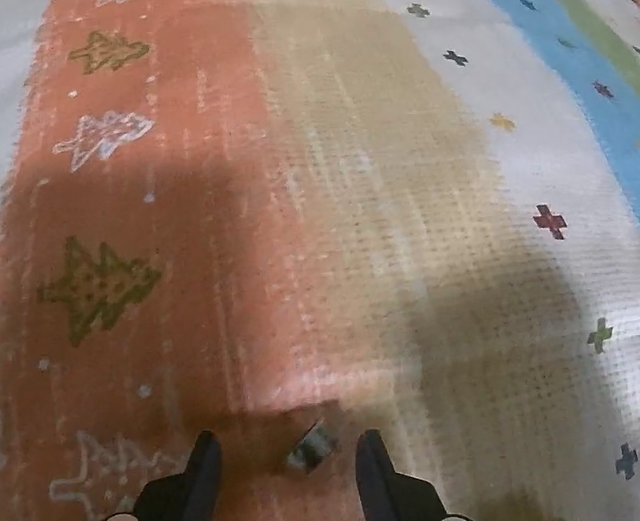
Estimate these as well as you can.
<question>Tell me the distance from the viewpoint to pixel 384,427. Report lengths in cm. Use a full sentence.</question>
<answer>The z-distance from the camera to pixel 384,427 is 13.1 cm.</answer>
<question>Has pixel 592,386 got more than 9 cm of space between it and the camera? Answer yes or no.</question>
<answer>yes</answer>
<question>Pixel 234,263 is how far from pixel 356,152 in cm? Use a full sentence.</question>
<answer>The vector from pixel 356,152 to pixel 234,263 has a length of 7.2 cm.</answer>
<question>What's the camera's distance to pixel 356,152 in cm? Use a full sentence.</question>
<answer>The range from the camera to pixel 356,152 is 18.2 cm.</answer>
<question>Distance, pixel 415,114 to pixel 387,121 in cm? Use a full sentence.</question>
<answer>Taking depth into account, pixel 415,114 and pixel 387,121 are 1.7 cm apart.</answer>
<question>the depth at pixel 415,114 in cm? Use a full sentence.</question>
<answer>Pixel 415,114 has a depth from the camera of 20.1 cm.</answer>
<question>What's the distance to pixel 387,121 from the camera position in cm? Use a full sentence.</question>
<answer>Pixel 387,121 has a depth from the camera of 19.5 cm.</answer>
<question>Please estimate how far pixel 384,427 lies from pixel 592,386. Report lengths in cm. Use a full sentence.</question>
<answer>A straight line from pixel 384,427 to pixel 592,386 would be 9.5 cm long.</answer>
